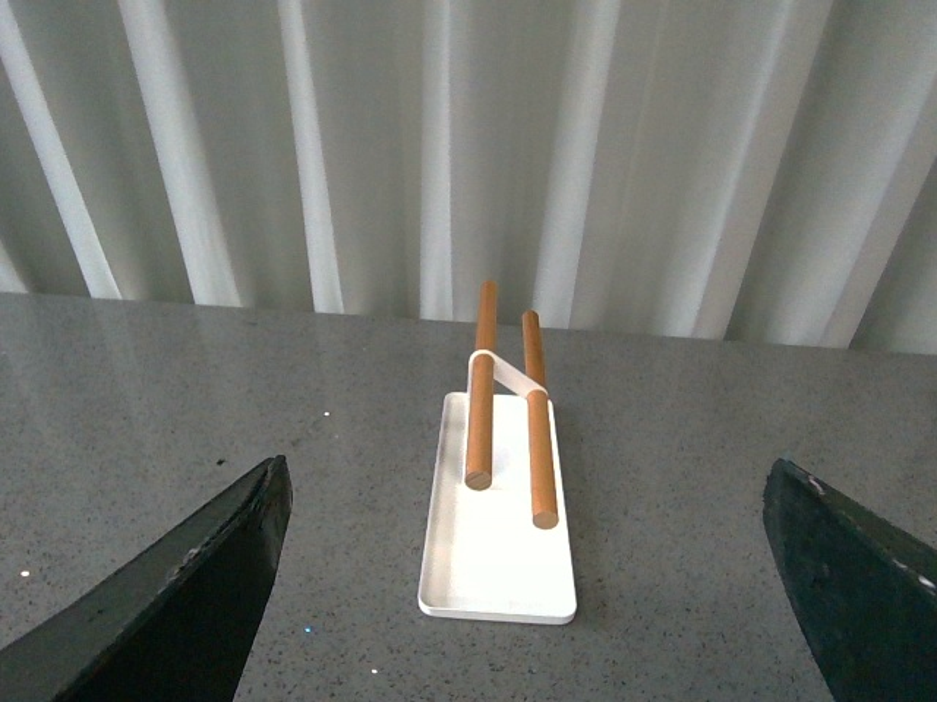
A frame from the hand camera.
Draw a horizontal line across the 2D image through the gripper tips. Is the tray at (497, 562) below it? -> yes
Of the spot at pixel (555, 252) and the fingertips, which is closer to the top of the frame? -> the spot at pixel (555, 252)
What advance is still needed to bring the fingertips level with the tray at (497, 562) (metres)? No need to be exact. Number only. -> 0.22
